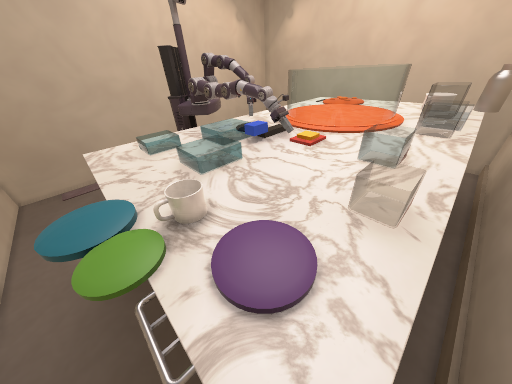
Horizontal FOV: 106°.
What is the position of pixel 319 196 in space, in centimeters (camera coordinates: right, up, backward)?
(18.1, -1.3, -55.0)

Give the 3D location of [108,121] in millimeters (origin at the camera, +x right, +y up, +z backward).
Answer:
(-1650, 789, -2163)

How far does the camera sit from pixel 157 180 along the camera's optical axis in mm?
680

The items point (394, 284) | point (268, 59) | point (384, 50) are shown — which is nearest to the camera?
point (394, 284)

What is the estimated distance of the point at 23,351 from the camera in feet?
2.95

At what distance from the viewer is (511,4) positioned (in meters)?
1.50

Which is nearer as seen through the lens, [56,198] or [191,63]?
[56,198]

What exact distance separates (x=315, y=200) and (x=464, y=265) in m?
1.20

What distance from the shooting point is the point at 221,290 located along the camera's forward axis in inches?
12.40

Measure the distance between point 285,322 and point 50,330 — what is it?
1369mm

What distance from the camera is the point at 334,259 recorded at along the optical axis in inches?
14.64

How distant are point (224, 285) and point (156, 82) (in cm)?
275.8

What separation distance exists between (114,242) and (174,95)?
1351mm

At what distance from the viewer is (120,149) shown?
983 mm

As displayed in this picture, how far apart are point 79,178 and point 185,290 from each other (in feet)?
8.64

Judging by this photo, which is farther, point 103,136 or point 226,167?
point 103,136

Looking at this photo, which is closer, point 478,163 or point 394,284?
point 394,284

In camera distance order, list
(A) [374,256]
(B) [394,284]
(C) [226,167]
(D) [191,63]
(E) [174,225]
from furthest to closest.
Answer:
1. (D) [191,63]
2. (C) [226,167]
3. (E) [174,225]
4. (A) [374,256]
5. (B) [394,284]

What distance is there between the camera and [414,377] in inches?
30.03

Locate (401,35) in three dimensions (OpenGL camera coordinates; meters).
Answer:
(1.509, 1.623, -2.004)

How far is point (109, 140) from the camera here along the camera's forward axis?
7.320ft

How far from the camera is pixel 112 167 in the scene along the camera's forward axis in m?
0.80

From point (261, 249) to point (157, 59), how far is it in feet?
9.11
